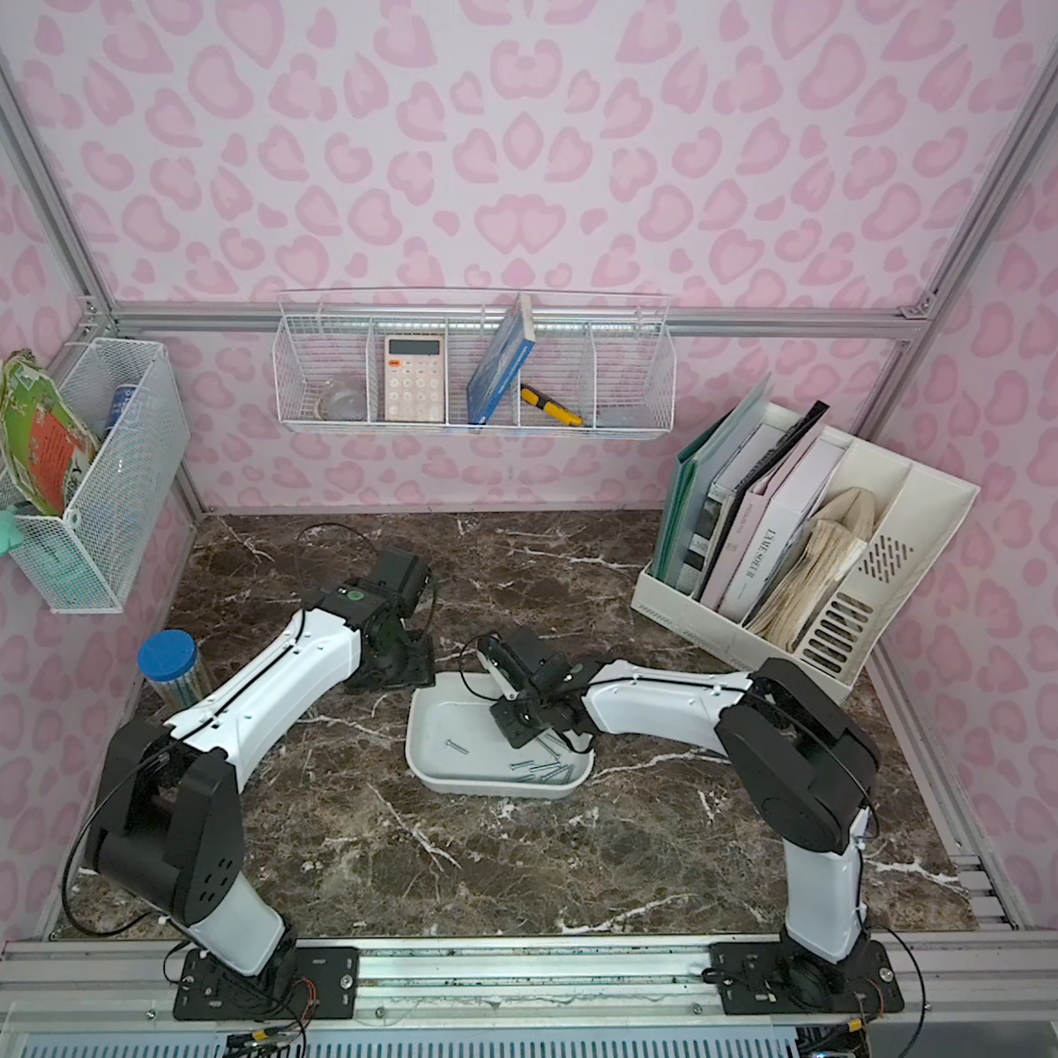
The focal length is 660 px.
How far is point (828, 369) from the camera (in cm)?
106.1
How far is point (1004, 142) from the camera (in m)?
0.809
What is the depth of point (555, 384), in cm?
106.3
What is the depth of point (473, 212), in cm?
88.6
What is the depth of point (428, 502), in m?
1.268
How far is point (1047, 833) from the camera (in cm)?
80.7
